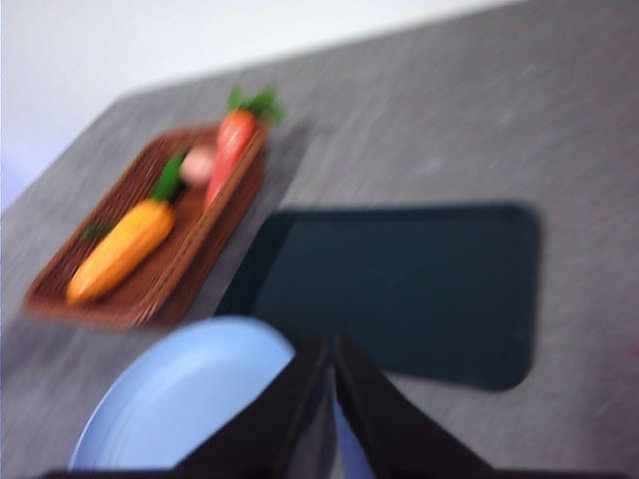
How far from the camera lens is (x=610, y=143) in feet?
1.264

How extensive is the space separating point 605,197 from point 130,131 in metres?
0.777

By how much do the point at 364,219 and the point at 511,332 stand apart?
0.175 meters

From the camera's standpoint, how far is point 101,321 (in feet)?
1.265

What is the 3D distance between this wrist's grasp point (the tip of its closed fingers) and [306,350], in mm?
17

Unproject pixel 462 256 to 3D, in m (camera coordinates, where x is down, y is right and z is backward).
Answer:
(0.015, 0.107, -0.358)

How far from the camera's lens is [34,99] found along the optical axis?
1118 millimetres

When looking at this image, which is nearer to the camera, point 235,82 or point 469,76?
point 469,76

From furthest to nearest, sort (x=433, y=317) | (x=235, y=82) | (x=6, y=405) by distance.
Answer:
(x=235, y=82)
(x=6, y=405)
(x=433, y=317)

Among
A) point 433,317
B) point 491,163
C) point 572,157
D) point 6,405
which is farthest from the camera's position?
point 6,405

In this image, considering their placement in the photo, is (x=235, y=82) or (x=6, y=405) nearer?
(x=6, y=405)

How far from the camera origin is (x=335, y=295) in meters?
0.383

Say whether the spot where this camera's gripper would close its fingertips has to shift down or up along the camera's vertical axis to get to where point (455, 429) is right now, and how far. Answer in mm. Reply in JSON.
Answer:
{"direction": "down", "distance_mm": 89}

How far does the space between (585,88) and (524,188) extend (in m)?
0.145

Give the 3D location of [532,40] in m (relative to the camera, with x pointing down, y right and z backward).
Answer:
(-0.233, 0.242, -0.533)

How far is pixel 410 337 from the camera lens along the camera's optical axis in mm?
329

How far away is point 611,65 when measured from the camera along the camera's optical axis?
0.451m

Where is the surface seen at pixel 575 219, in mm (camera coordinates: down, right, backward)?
(-15, 191, -348)

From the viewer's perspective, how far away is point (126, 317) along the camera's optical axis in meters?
0.378

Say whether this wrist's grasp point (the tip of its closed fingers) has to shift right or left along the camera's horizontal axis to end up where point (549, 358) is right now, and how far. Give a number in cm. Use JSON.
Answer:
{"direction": "right", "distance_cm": 13.9}

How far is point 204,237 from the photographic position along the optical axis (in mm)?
432

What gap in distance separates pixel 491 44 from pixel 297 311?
41.8 cm

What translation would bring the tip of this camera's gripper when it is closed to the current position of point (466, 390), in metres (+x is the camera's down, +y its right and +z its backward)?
(0.069, 0.089, -0.168)

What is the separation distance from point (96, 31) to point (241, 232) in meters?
0.659

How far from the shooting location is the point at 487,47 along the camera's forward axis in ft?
1.840

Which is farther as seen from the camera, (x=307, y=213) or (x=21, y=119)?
(x=21, y=119)

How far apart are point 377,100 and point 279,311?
31.9 centimetres
